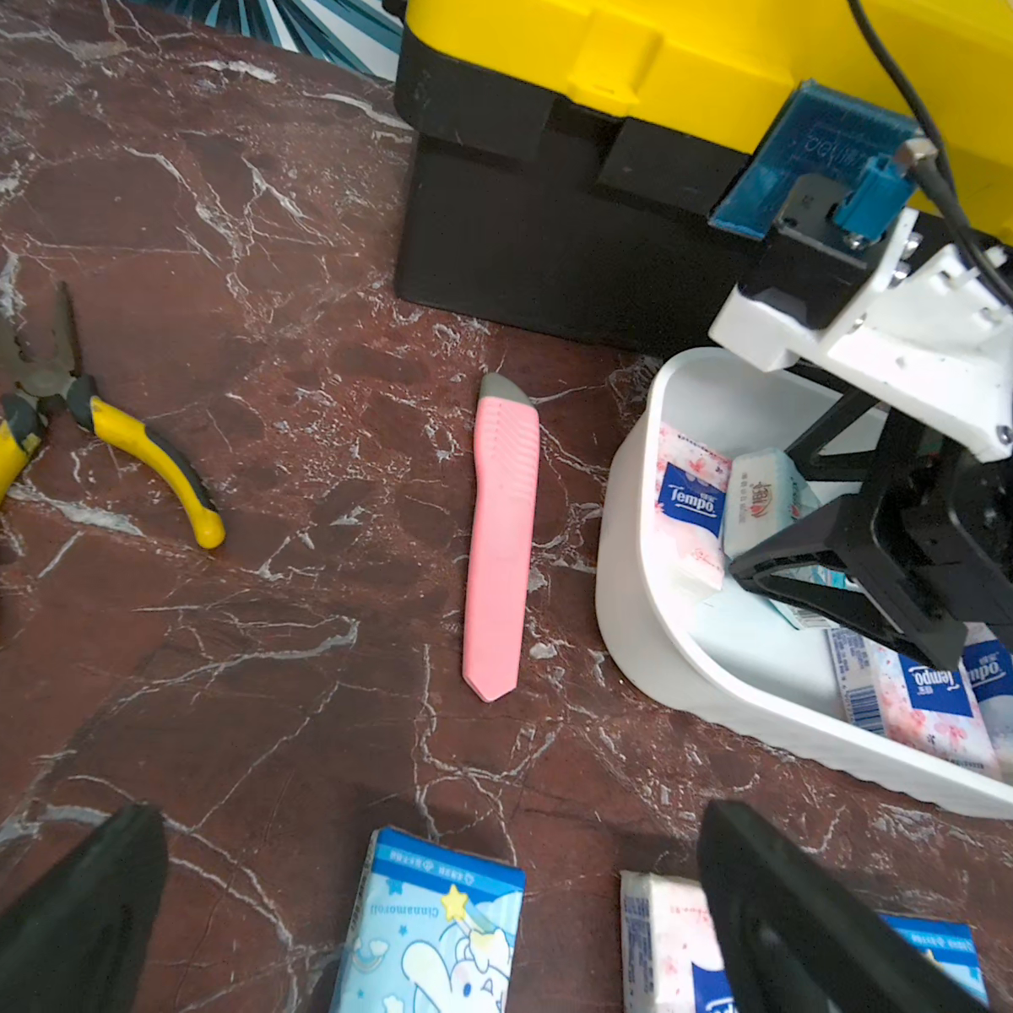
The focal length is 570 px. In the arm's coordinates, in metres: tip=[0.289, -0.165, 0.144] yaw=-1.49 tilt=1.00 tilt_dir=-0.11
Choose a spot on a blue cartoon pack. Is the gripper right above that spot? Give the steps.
Blue cartoon pack: at (436, 929)
Where the gripper would land: (329, 833)
Offset right in the picture ≈ 0.032 m
Offset up in the picture ≈ -0.026 m
Picture right, in the arm's axes = (cos(yaw), sin(yaw)) = (cos(-1.49), sin(-1.49)) = (0.081, -0.997)
Picture up, in the arm's axes = (-sin(yaw), cos(yaw)) = (0.997, 0.081)
Move = offset right × picture right + offset up × picture up = 0.032 × (0.081, -0.997) + (-0.026) × (0.997, 0.081) = (-0.023, -0.034) m
Goal = tip + move = (0.289, -0.165) + (-0.023, -0.034) = (0.266, -0.199) m
Length of the move = √((-0.023)² + (-0.034)²) = 0.041 m
Lined up (within 0.02 m)? 0.041 ≥ 0.02, so no
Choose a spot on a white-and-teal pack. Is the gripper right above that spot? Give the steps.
White-and-teal pack: at (761, 501)
Where the gripper would land: (329, 833)
Offset right in the picture ≈ 0.180 m
Offset up in the picture ≈ 0.125 m
Picture right, in the arm's axes = (cos(yaw), sin(yaw)) = (cos(-1.49), sin(-1.49)) = (0.081, -0.997)
Picture up, in the arm's axes = (-sin(yaw), cos(yaw)) = (0.997, 0.081)
Move = offset right × picture right + offset up × picture up = 0.180 × (0.081, -0.997) + 0.125 × (0.997, 0.081) = (0.139, -0.169) m
Goal = tip + move = (0.289, -0.165) + (0.139, -0.169) = (0.428, -0.334) m
Length of the move = √(0.139² + (-0.169)²) = 0.219 m
Lined up (within 0.02 m)? 0.219 ≥ 0.02, so no
